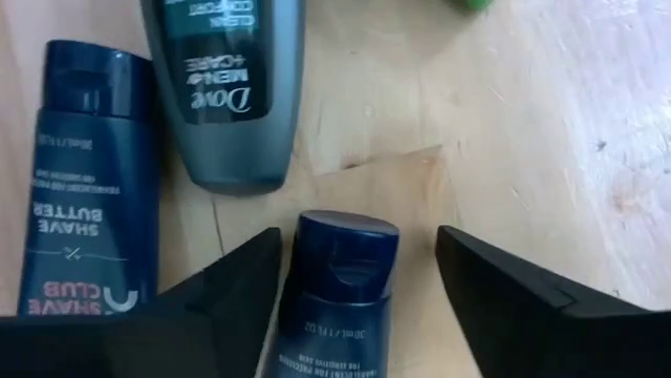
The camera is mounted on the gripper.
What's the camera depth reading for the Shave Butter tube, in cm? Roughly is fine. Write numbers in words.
nine centimetres
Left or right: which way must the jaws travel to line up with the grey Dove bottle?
left
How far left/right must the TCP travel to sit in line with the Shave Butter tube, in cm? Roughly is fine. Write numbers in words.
left by eight centimetres
